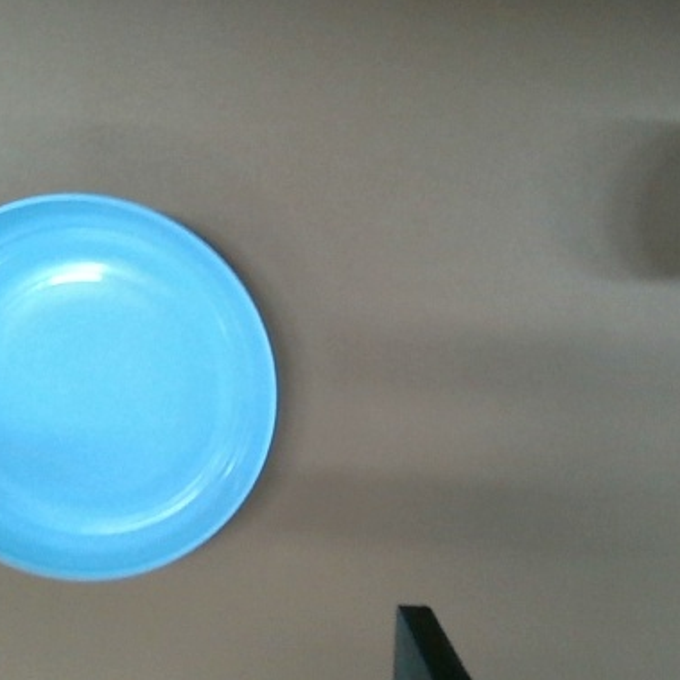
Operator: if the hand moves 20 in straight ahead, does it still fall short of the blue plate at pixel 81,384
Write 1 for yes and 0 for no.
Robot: 0
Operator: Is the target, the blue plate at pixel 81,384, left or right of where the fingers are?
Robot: My answer: left.
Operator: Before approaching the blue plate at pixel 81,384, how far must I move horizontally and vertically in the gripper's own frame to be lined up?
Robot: You'd move 2.8 in to the left and 1.1 in up.
